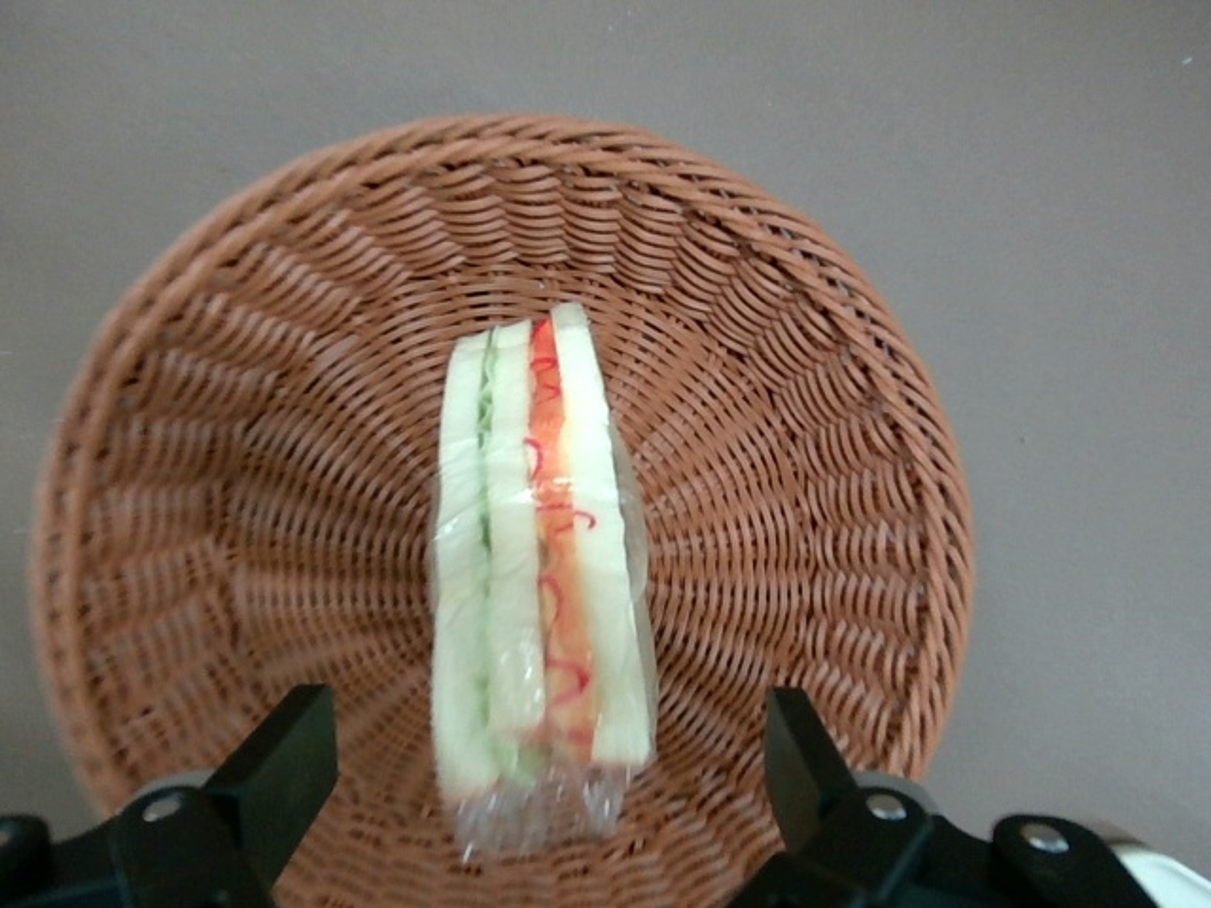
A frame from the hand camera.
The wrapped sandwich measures 2.0 inches across.
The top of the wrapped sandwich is 5.0 inches above the table.
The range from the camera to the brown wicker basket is 10.3 inches.
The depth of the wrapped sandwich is 6.4 inches.
